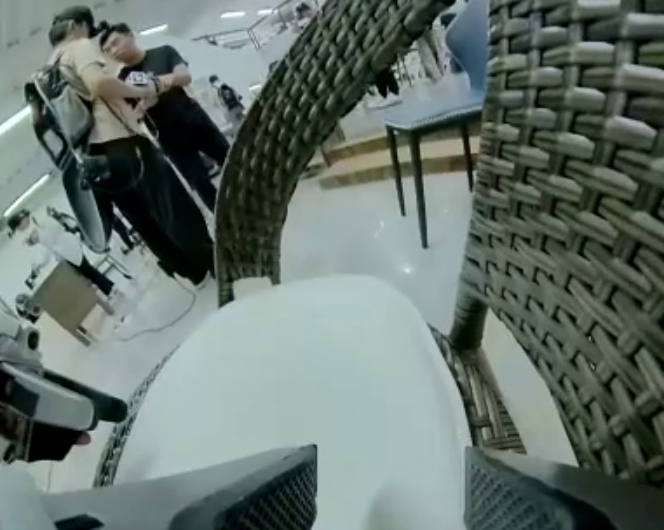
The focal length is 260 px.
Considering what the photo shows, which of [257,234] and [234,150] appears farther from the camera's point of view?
[257,234]

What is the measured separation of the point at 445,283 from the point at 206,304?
3.988 ft

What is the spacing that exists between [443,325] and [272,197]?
0.529m

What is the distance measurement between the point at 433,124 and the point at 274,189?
57.7cm

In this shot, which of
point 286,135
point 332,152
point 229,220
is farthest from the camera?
point 332,152

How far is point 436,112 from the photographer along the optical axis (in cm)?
66.3

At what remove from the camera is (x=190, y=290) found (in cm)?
164.0

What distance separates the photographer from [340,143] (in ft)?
6.870

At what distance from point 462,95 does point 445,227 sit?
473mm

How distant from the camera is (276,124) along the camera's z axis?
23.7 centimetres

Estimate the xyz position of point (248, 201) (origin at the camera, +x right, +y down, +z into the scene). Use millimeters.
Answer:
(-84, -65, 272)

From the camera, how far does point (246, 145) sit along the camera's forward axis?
0.248m

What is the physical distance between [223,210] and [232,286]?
0.282 feet

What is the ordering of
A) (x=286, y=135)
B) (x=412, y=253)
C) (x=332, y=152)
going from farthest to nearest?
(x=332, y=152) → (x=412, y=253) → (x=286, y=135)

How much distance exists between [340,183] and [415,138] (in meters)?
1.133

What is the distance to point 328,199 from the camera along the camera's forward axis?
1.717 metres

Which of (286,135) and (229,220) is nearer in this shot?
(286,135)

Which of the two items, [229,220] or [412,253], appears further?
[412,253]

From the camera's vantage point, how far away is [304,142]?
0.240 metres

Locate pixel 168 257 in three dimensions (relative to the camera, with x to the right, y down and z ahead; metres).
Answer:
(-0.891, -0.072, 1.393)

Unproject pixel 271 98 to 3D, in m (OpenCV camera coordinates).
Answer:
(-0.057, -0.148, 0.227)

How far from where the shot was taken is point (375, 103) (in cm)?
269.6

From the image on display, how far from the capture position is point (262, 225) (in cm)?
28.5
